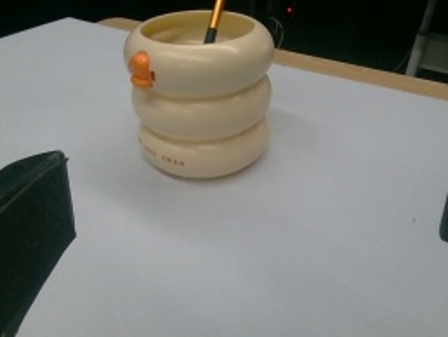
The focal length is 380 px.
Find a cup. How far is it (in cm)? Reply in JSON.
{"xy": [202, 89], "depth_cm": 22.8}
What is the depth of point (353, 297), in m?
0.194
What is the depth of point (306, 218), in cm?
24.2
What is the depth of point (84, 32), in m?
0.570
